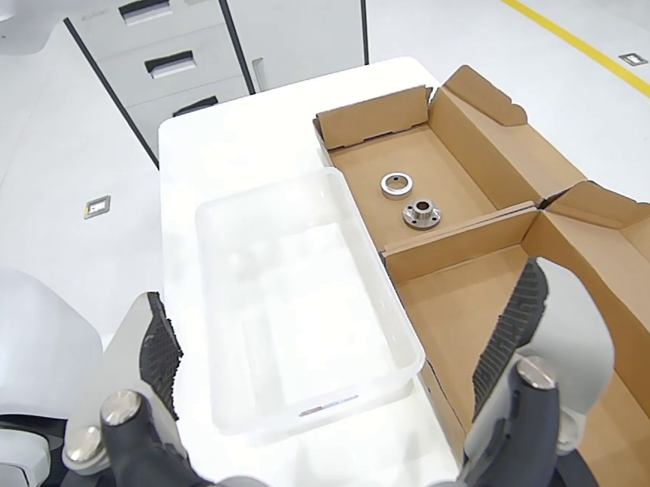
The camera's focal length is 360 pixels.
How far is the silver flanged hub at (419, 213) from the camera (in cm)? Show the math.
True size ≈ 5.5 cm
Endpoints: (403, 213), (440, 213)
Size in the image = 440 − 403 = 37 px
Distance from the camera = focal length × true size / size in the image = 360 × 5.5 / 37 = 53.5 cm
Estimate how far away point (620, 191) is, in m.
1.414
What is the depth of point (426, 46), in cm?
222.4
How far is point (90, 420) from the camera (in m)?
0.077
